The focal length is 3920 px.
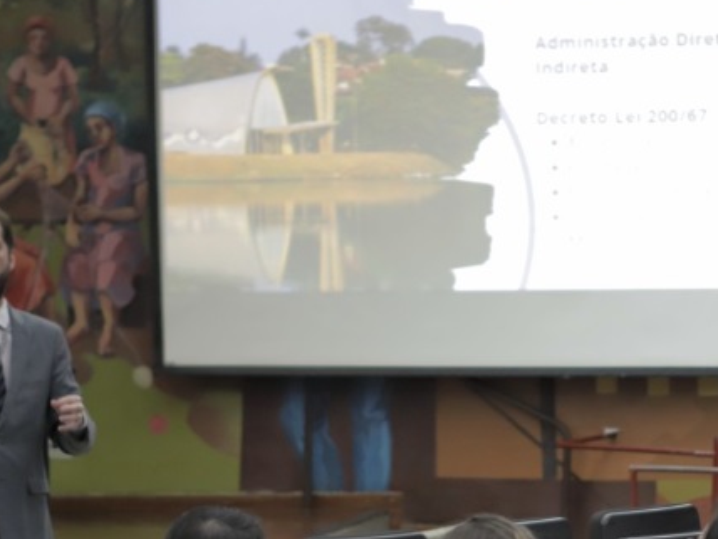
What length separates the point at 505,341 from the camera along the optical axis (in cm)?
1922

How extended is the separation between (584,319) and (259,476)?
7.06 feet

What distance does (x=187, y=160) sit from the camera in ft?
64.2

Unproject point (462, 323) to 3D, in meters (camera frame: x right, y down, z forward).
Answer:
(0.51, 0.26, 19.31)

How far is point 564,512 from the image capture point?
19532mm

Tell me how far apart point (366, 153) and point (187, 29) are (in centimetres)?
107

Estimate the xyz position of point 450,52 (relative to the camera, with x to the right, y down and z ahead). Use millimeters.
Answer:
(444, -1051, 19074)

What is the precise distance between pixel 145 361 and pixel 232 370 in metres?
0.72

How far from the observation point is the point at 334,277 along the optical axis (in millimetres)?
19501

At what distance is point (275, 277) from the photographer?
1959 cm

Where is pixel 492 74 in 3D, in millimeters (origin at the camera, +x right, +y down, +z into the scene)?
(646, -942, 19003)

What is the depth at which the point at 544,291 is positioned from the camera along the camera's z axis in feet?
62.7

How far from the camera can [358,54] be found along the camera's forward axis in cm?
1929

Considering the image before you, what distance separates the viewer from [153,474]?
2034 centimetres

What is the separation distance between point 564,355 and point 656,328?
1.63ft

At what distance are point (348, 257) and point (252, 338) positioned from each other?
0.67 m

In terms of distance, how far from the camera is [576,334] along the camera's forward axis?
19.0 m

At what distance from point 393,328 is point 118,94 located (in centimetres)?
191
